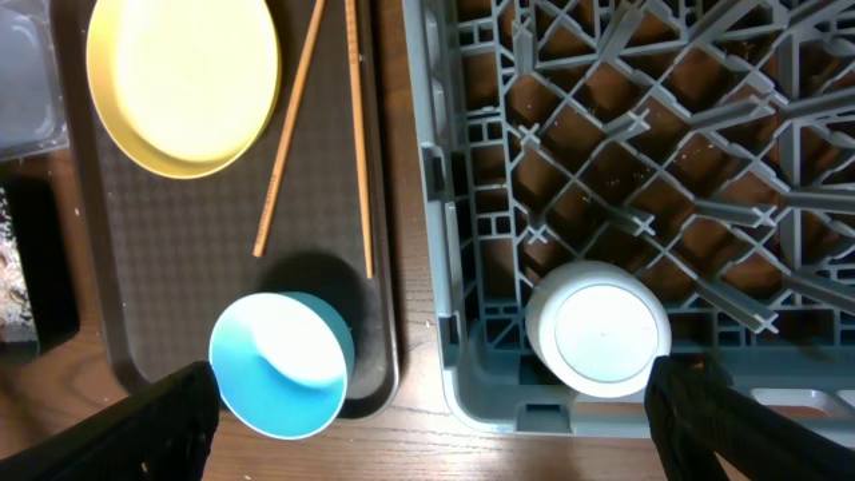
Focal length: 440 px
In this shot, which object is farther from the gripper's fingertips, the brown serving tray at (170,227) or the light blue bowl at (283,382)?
brown serving tray
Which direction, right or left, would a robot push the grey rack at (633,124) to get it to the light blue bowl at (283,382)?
left
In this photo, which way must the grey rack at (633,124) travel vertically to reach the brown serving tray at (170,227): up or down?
down
